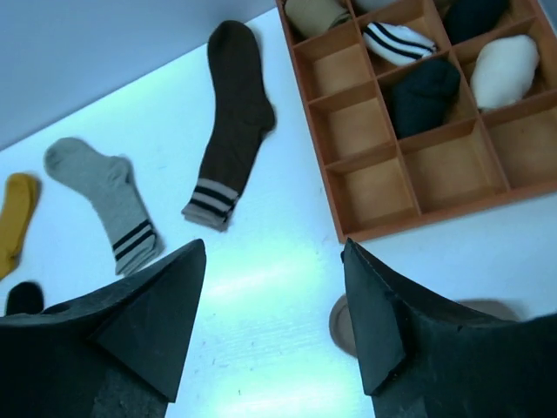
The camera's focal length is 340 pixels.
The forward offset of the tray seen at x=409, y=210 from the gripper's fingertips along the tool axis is 17.1 centimetres.
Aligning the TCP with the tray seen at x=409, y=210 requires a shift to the right.
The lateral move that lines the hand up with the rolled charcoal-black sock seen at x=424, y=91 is 15.3 centimetres to the right.
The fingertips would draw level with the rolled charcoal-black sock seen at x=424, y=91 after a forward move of 25.0 centimetres.
